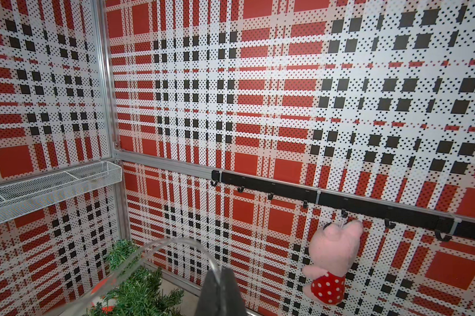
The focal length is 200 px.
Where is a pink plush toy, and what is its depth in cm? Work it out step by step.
Pixel: (335, 242)
Opposite edges: (317, 300), (340, 226)
Size in pixels = √((340 - 317)² + (300 - 226)²) = 77 px
Real size ≈ 18.1 cm
Depth = focal length · real size / size in pixels = 200 · 18.1 / 77 = 47.0 cm
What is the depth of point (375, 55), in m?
0.387
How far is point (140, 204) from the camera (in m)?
0.826
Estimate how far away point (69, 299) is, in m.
0.727
